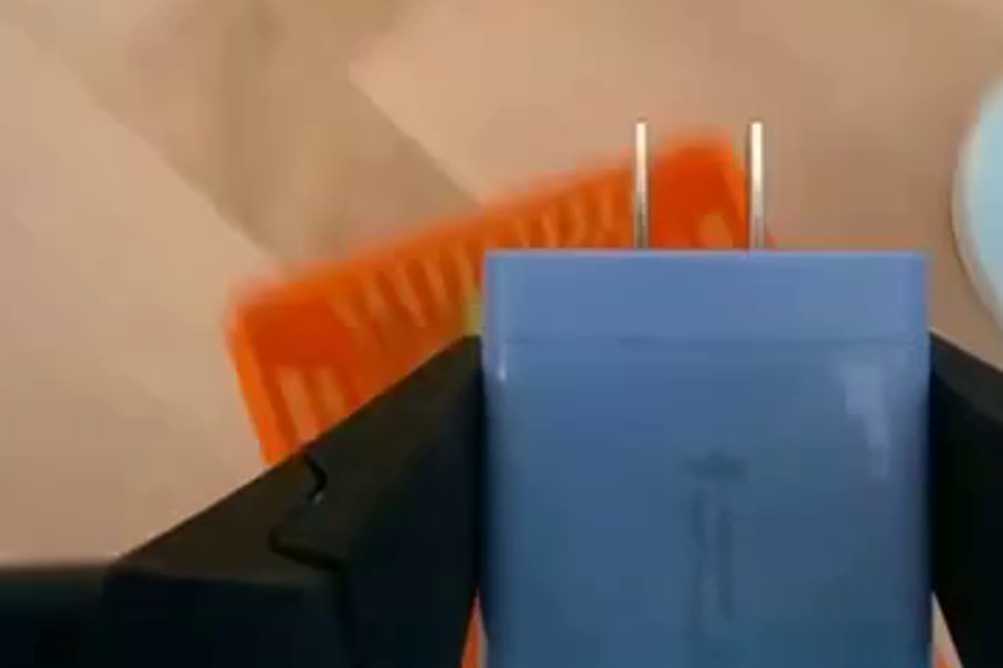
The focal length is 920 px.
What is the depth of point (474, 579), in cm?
9.1
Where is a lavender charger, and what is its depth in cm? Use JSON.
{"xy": [702, 466], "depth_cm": 9.0}
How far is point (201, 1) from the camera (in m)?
0.252
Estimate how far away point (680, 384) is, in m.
0.091
